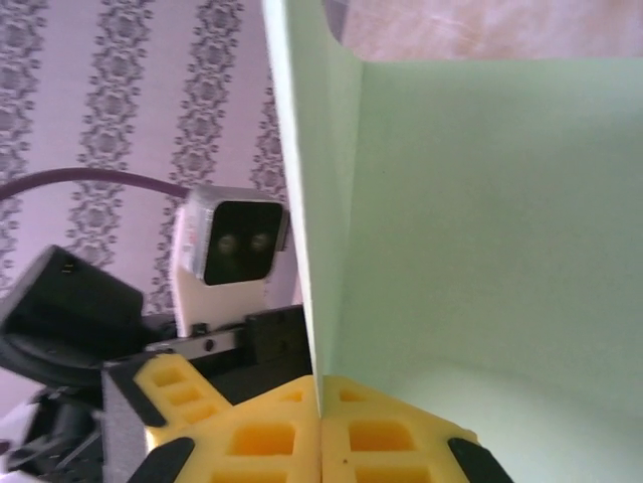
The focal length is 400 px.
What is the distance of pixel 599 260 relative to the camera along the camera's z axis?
0.172 m

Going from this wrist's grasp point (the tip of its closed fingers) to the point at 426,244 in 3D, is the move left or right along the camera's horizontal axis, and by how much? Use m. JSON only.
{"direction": "right", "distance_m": 0.048}

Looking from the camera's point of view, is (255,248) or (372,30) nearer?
(255,248)

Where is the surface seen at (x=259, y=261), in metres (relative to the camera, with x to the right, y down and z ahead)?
(-0.028, 0.007, 0.180)

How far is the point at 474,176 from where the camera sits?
0.179 m

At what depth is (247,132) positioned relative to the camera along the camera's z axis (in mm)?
733

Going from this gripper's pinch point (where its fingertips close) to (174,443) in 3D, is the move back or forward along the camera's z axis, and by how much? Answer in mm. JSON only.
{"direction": "back", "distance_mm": 31}

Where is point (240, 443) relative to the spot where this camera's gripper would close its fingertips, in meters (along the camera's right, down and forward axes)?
(-0.015, 0.000, -0.024)

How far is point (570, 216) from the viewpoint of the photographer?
173 millimetres

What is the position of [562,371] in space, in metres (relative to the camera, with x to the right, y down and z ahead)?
(0.109, 0.057, 0.177)

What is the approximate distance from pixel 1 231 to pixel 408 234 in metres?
0.680

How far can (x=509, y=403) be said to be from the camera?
7.07 inches

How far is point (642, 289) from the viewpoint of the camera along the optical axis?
16.9 cm

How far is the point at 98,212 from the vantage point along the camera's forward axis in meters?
0.651

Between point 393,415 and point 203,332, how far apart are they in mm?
129

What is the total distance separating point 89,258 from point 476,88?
2.188ft

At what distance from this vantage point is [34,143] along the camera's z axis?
0.609 metres

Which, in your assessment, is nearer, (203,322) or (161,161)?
(203,322)

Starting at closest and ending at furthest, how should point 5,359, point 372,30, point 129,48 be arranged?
point 5,359 → point 372,30 → point 129,48

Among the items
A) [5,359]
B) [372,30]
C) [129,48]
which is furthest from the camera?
[129,48]

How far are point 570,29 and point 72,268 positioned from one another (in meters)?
0.324

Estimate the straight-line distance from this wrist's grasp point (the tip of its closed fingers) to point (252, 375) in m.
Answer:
0.098

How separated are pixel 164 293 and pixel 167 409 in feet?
2.107

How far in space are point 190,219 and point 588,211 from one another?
0.563 feet

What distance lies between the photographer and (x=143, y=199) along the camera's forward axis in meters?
0.674

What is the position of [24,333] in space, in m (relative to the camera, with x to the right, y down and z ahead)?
(-0.130, 0.038, 0.171)

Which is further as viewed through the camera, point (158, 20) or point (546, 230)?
point (158, 20)
